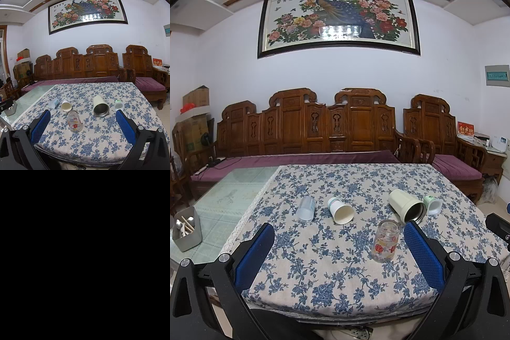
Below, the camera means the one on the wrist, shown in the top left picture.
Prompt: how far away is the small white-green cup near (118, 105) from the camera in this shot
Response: 447 millimeters.

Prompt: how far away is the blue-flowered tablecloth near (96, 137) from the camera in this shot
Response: 308 millimeters.

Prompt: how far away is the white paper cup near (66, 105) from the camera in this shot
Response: 509 millimeters.

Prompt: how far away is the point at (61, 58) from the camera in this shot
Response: 1698 millimeters.

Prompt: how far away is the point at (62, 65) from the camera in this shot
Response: 1722 millimeters.

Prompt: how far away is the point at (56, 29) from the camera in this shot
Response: 1497 millimeters.

